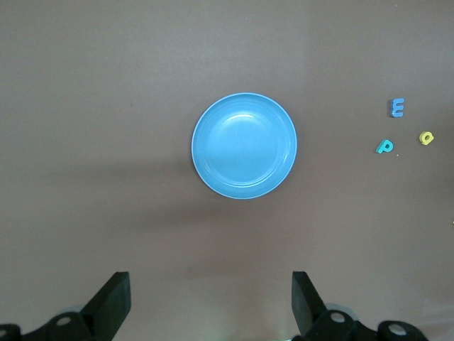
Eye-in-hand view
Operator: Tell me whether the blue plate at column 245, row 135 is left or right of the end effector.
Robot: right
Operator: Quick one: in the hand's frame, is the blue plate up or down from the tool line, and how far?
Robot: up by 10.3 cm
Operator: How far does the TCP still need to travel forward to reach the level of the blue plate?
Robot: 36.8 cm
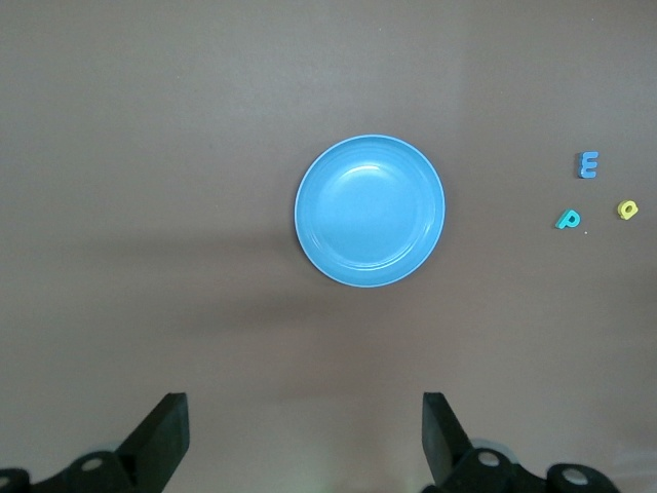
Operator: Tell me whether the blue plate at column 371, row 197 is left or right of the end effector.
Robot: right
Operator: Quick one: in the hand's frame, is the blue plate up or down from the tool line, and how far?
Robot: up by 10.0 cm
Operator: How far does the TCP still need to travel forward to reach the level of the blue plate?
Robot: 37.3 cm
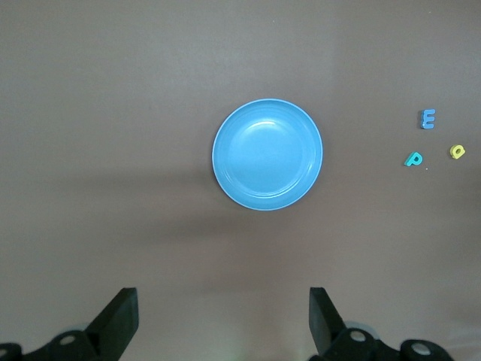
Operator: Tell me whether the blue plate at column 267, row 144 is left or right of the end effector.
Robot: right
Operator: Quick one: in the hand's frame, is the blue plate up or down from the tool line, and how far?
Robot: up by 10.0 cm
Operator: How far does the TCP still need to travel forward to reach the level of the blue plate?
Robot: 37.2 cm
